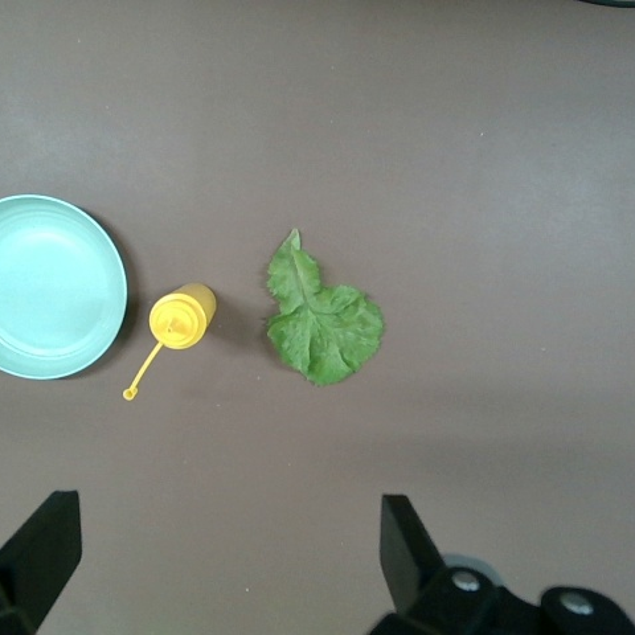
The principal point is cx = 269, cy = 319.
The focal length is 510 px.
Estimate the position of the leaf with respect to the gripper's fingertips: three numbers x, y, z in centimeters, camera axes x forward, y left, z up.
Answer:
(39.8, -7.3, 4.7)
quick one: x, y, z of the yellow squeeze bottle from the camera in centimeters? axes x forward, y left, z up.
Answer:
(42.0, 7.2, 0.5)
